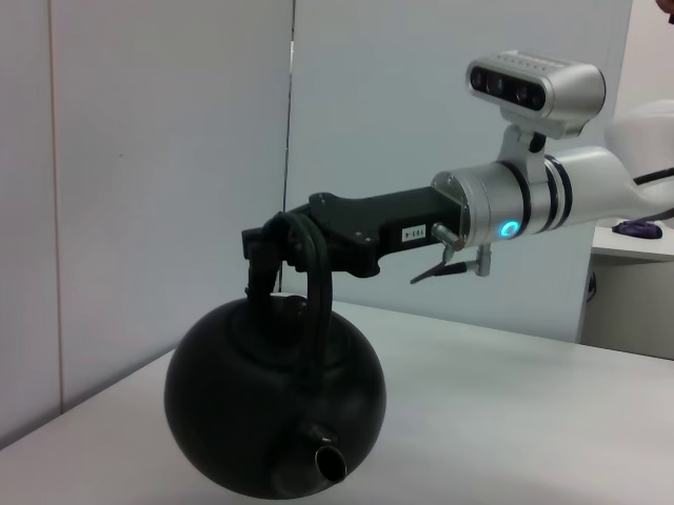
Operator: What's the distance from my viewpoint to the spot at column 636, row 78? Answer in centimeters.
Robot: 227.9 centimeters.
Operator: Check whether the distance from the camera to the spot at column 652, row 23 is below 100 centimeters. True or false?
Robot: False.
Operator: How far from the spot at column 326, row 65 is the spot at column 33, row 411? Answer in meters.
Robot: 0.566 meters.
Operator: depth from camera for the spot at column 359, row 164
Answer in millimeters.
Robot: 877 millimeters.
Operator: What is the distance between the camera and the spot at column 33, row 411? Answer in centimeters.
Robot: 53.1 centimeters.
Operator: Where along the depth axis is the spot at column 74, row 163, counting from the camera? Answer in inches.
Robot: 21.0 inches.
